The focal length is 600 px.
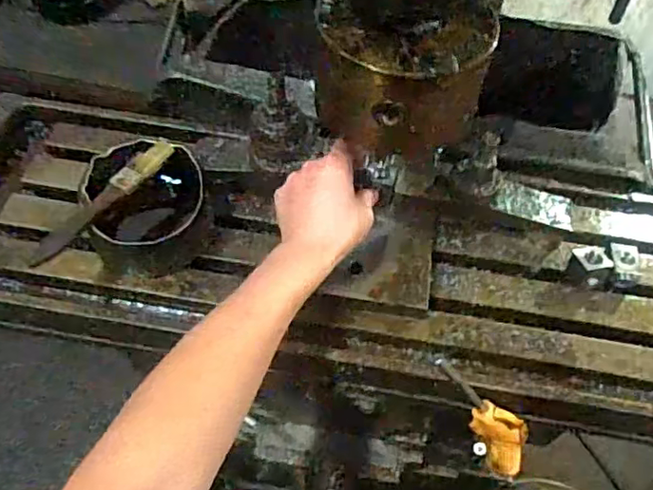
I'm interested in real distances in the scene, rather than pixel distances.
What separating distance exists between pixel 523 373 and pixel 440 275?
0.110 meters

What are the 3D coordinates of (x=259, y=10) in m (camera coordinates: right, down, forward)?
(-0.079, -0.278, 0.711)

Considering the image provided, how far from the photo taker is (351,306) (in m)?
0.511

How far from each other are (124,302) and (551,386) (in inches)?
14.61

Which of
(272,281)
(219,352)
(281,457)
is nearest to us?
(219,352)

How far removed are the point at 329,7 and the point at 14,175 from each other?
1.335 ft

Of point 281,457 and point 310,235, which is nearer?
point 310,235

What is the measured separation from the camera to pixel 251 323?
37.8 cm

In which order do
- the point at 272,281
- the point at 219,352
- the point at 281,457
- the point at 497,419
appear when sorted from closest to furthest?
the point at 219,352 < the point at 272,281 < the point at 497,419 < the point at 281,457

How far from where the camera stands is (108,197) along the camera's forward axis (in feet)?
1.636

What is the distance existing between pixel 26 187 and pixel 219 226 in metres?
0.219

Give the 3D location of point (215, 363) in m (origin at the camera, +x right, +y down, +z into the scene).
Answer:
(-0.065, 0.069, 0.350)

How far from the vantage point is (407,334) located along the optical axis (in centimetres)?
50.3

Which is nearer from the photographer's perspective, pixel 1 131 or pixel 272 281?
pixel 272 281

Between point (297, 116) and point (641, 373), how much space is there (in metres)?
0.361

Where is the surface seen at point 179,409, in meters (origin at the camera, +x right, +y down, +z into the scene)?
(-0.079, 0.089, 0.322)

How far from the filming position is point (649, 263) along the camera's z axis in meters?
0.555

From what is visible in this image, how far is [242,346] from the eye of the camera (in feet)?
1.201

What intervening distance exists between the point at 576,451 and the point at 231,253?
1114 mm

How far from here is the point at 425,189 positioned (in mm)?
547

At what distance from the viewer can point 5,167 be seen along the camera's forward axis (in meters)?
0.626

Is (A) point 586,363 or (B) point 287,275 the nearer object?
(B) point 287,275

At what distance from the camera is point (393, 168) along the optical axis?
0.542 m
